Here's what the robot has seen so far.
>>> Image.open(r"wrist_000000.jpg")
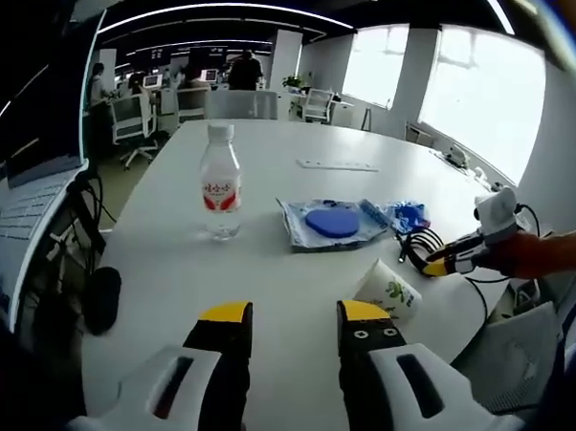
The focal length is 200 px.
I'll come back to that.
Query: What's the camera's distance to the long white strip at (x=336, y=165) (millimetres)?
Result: 610
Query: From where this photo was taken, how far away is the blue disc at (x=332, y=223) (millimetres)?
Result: 365
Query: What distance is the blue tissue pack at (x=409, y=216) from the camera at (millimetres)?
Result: 423
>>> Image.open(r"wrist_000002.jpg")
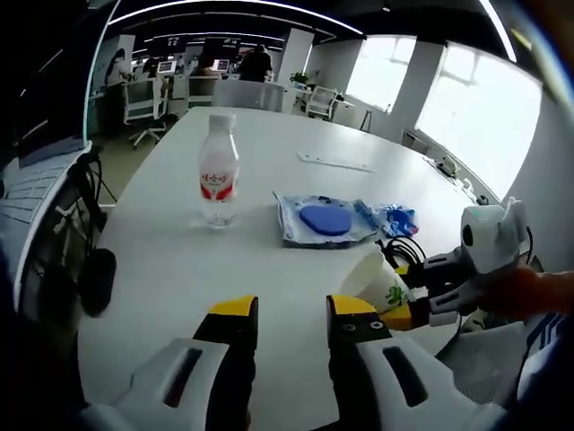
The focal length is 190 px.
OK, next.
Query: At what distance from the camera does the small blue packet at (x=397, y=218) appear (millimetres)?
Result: 422
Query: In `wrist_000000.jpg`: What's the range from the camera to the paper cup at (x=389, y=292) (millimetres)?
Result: 204
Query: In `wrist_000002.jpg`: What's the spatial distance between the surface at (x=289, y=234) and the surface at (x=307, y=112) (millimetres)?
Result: 3253
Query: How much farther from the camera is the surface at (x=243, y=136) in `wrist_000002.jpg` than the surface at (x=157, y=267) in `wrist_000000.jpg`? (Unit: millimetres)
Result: 349
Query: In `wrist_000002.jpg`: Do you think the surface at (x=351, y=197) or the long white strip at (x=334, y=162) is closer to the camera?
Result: surface at (x=351, y=197)
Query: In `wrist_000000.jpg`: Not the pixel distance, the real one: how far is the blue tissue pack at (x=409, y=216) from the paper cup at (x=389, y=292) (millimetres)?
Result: 291
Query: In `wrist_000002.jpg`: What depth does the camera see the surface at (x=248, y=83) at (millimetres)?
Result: 886
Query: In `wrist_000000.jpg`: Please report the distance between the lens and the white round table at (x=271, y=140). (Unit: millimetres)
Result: 731
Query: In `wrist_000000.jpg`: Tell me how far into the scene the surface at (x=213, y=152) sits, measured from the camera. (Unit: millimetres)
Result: 227
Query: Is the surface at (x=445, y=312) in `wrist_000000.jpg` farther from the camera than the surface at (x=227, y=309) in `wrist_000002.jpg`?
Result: Yes
